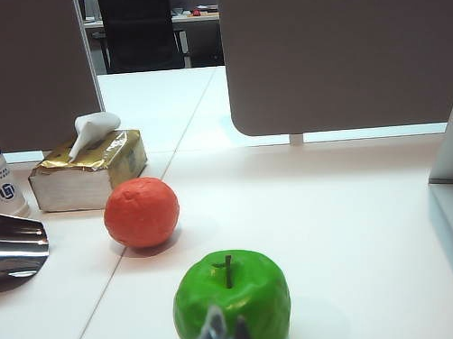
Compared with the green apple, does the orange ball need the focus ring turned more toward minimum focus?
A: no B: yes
A: no
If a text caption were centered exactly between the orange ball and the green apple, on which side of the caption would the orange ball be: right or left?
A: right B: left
B: left
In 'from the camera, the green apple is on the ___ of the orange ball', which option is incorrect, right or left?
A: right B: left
B: left
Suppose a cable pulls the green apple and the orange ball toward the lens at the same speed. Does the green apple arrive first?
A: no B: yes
B: yes
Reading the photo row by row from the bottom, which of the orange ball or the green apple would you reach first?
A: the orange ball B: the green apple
B: the green apple
